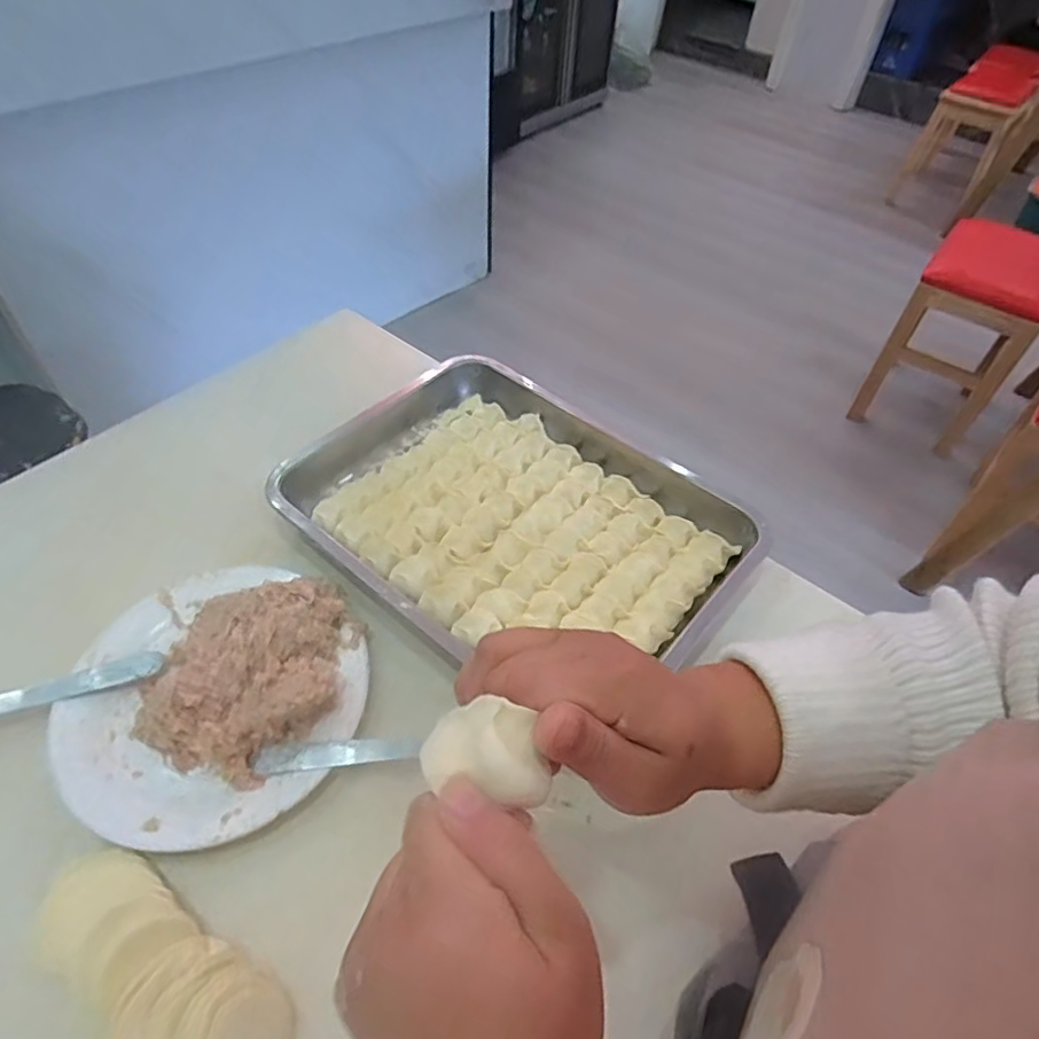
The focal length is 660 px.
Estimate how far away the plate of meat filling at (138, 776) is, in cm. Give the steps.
Edges: (49, 711), (365, 708)
Actual size ≈ 23.9 cm
Size in pixels = sqrt((365 - 49)^2 + (711 - 708)^2) = 316 px
Depth = focal length * actual size / size in pixels = 660 * 23.9 / 316 = 49.9 cm
